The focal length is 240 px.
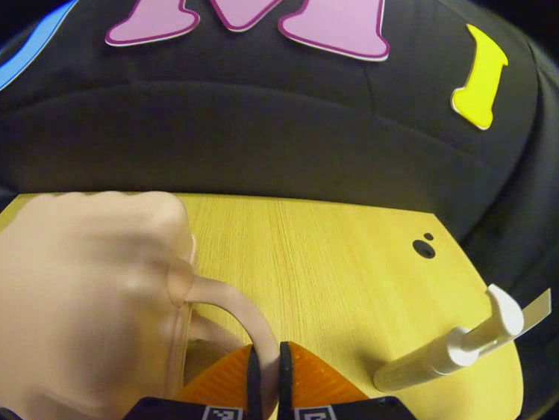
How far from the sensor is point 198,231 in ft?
1.214

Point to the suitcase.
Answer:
[70,308]

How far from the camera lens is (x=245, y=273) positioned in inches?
12.38

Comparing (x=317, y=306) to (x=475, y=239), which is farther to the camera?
(x=475, y=239)

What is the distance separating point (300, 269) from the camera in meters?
0.339

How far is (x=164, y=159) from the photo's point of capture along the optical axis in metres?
0.354

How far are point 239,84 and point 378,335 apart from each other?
417 mm

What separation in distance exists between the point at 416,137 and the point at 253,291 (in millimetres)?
398

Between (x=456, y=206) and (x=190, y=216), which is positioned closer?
(x=190, y=216)

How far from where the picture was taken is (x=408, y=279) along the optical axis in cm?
35.4

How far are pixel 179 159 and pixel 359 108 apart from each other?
29.6cm

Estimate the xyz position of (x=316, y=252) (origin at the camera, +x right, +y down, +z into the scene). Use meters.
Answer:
(0.061, 0.078, 0.375)

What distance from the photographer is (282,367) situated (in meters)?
0.096

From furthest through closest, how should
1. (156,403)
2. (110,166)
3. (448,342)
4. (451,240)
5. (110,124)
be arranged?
(451,240), (110,166), (110,124), (448,342), (156,403)

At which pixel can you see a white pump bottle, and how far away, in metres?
(443, 349), 0.123 metres

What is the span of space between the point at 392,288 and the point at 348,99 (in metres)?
0.336

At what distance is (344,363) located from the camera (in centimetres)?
21.8

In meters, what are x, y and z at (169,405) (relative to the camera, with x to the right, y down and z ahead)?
(-0.039, 0.077, 0.050)

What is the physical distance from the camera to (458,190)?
470 mm
